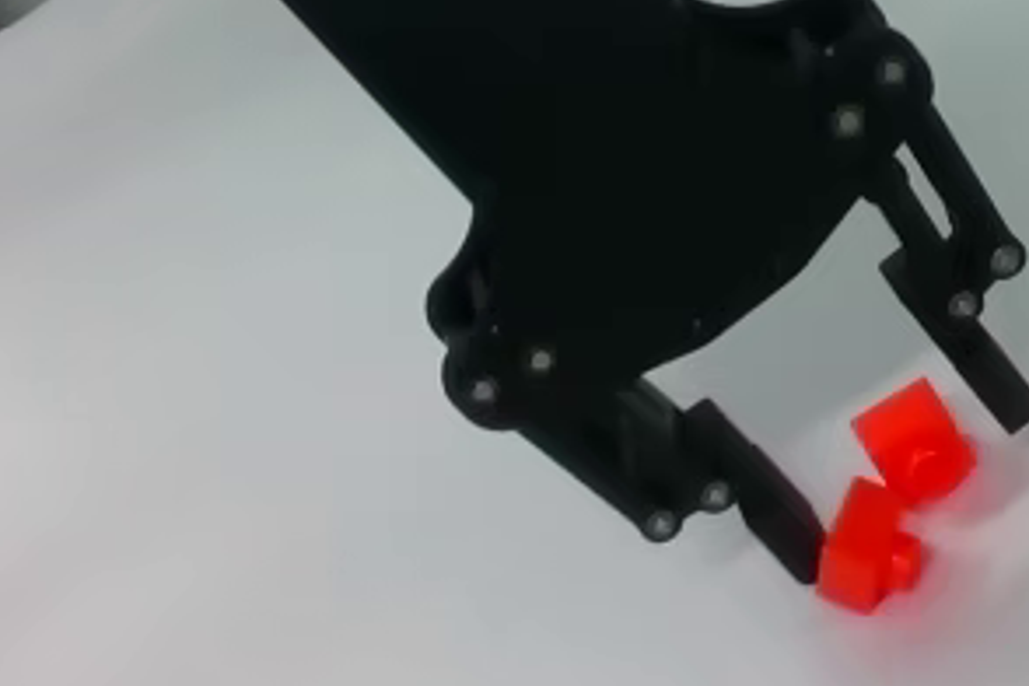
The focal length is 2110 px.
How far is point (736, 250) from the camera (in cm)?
29.6
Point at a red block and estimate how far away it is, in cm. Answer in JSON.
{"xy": [915, 439], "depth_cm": 35.9}
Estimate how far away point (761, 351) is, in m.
0.415
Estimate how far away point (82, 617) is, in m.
0.454
